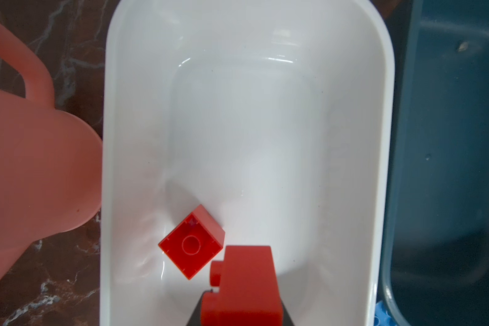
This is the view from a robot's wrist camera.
### To crop away whatever lies beyond the red lego at <242, 311>, on the side opposite the pink watering can at <23, 152>, which edge of the image would you trim, right or left?
Right

### A speaker who always confuses left and right asks for 'the left one' of the pink watering can at <23, 152> and the red lego at <242, 311> in this picture. Which do they actually want, the pink watering can at <23, 152> or the red lego at <242, 311>?
The red lego

### Which of the red lego at <242, 311> or the pink watering can at <23, 152> could the wrist camera touch with a shorter straight move?
The red lego

